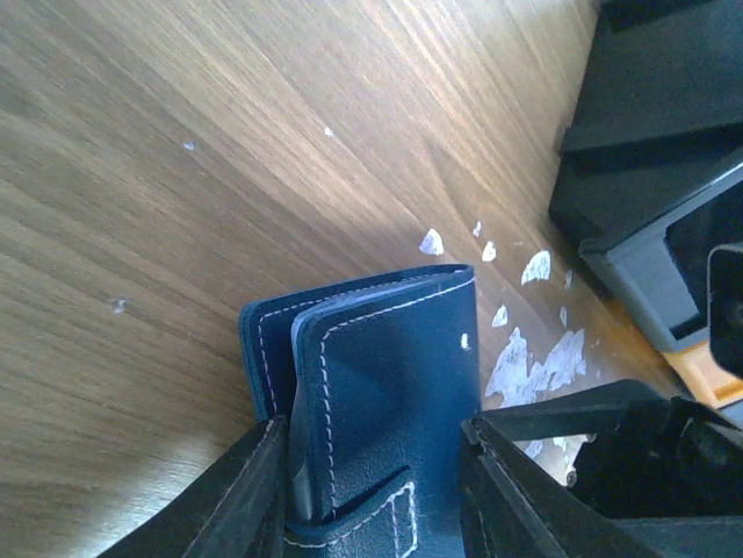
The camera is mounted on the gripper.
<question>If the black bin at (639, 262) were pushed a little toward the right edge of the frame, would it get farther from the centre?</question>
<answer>yes</answer>
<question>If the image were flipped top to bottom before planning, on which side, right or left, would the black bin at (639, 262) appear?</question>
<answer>right</answer>
